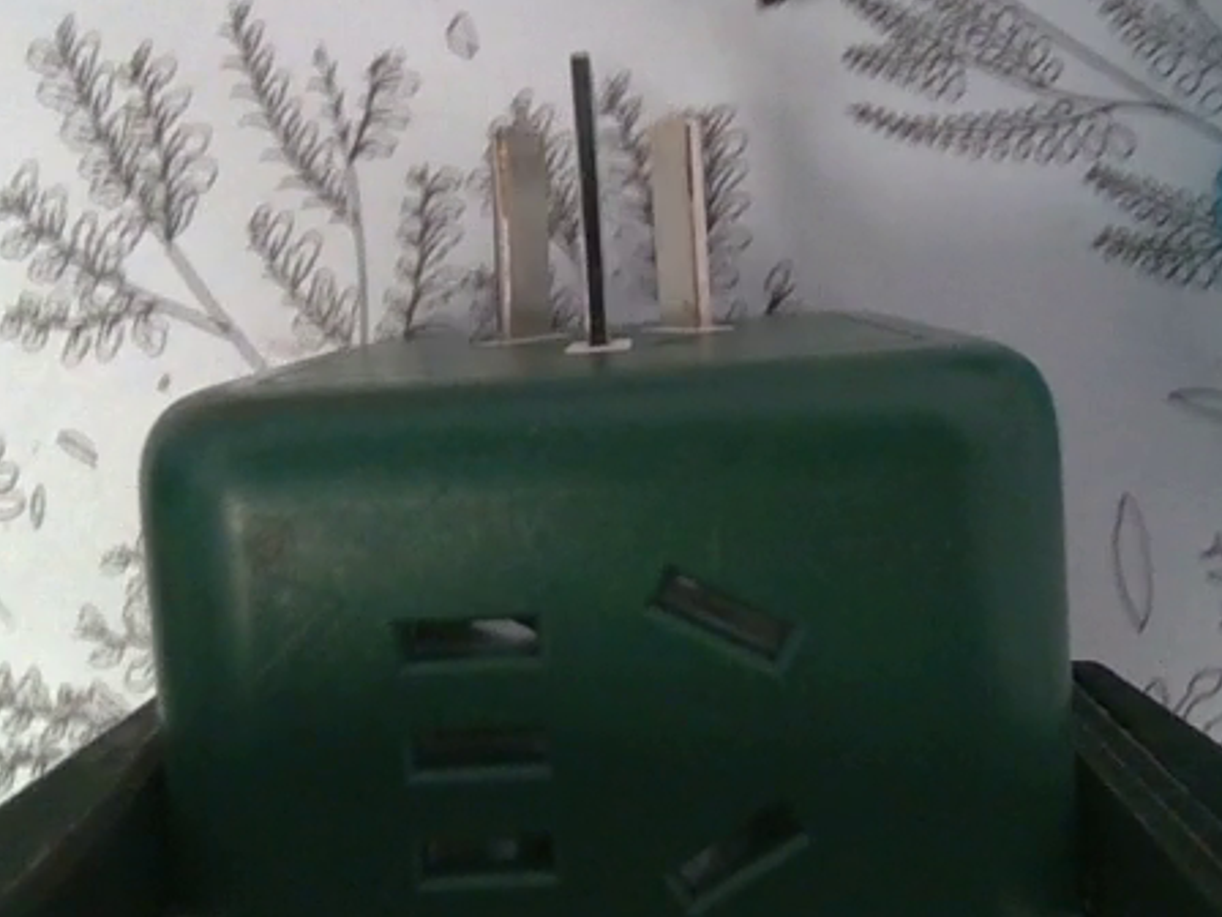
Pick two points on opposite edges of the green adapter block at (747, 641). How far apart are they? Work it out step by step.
Actual span ≈ 5.9 cm
Endpoints: (159, 641), (1067, 641)
Span in pixels = 1067 - 159 = 908 px
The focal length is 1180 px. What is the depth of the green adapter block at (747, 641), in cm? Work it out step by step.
Depth = focal length * actual span / span in pixels = 1180 * 5.9 / 908 = 7.7 cm
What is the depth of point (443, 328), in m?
0.12
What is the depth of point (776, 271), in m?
0.12
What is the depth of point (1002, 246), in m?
0.12
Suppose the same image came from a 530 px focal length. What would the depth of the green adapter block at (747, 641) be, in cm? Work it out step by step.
Depth = focal length * actual span / span in pixels = 530 * 5.9 / 908 = 3.4 cm
